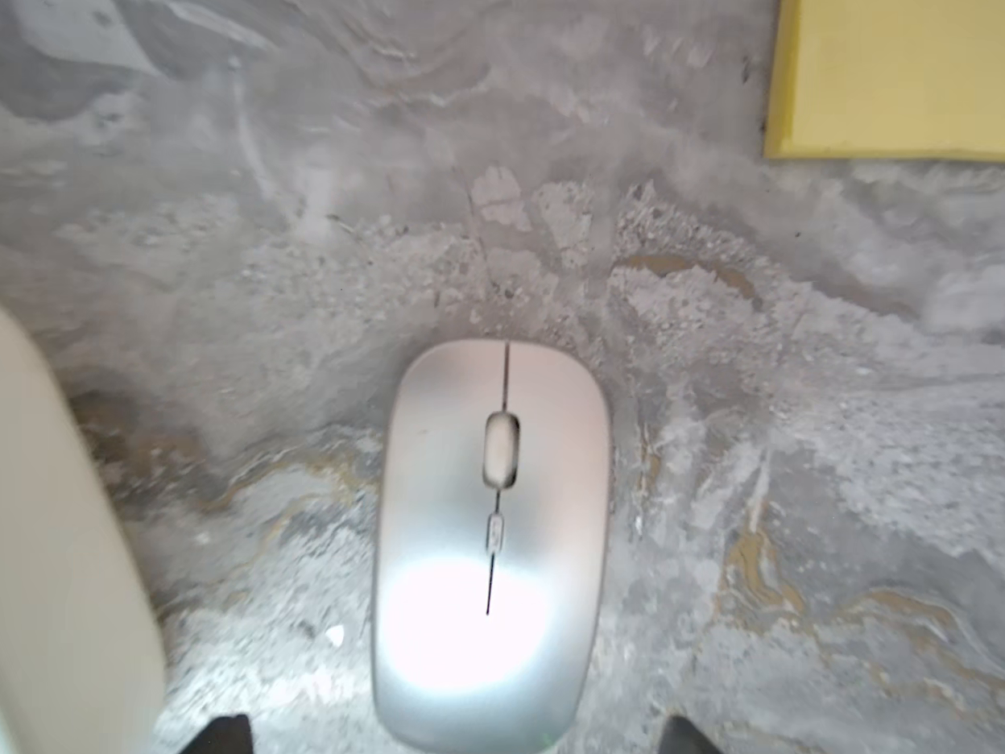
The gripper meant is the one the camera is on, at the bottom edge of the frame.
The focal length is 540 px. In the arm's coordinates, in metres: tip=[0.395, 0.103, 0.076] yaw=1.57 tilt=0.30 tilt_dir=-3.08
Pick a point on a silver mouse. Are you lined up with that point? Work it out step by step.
Silver mouse: at (494, 545)
Spot straight below the gripper: (461, 617)
Gap right in the image ≈ 0.008 m
Gap up in the image ≈ 0.018 m
Image right, in the arm's axes = (cos(yaw), sin(yaw)) = (cos(1.57), sin(1.57)) = (0.001, 1.000)
Image up, in the arm's axes = (-sin(yaw), cos(yaw)) = (-1.000, 0.001)
Move = gap right × image right + gap up × image up = 0.008 × (0.001, 1.000) + 0.018 × (-1.000, 0.001) = (-0.018, 0.008) m
Target = tip + move = (0.395, 0.103) + (-0.018, 0.008) = (0.377, 0.111) m
Length of the move = √((-0.018)² + 0.008²) = 0.01970 m
Lined up (within 0.02 m)? 0.01970 < 0.02, so yes
